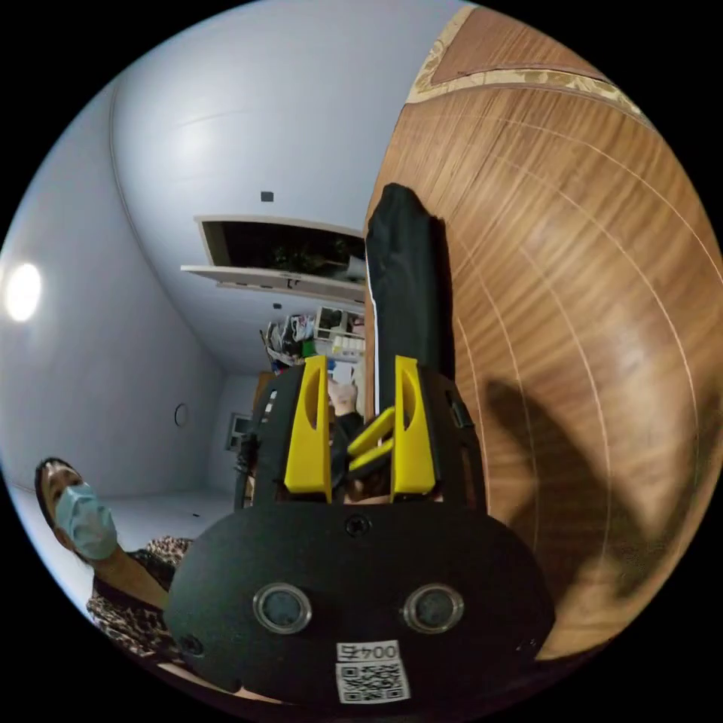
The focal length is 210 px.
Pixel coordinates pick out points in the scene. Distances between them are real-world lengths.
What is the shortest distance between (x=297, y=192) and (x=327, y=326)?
167.0cm

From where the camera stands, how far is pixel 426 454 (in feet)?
0.230

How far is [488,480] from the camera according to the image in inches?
6.81

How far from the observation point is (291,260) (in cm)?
292.9

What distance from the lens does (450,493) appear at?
0.058m

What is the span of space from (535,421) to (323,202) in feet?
6.768

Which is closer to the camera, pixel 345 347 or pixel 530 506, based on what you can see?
pixel 530 506

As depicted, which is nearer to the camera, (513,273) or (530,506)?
(530,506)

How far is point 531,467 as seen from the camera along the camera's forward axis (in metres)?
0.133

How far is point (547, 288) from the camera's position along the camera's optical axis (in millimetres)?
136

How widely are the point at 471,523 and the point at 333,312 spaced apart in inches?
114.46

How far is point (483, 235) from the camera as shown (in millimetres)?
216

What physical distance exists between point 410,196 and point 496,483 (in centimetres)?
58.4

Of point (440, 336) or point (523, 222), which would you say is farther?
point (440, 336)

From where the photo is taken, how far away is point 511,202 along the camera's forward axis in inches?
6.27

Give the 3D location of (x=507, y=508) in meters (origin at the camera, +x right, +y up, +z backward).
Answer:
(0.134, -0.133, -0.144)

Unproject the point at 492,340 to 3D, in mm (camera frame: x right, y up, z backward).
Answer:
(140, 30, -206)

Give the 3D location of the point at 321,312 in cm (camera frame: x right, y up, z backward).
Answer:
(-57.9, 75.3, -277.1)

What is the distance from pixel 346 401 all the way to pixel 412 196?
0.809 meters

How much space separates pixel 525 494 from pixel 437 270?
0.347 m

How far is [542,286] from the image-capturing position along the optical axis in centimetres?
14.1

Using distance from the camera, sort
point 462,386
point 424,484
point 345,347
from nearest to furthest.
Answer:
point 424,484 < point 462,386 < point 345,347

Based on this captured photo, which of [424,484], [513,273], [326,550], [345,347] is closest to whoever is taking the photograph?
[326,550]
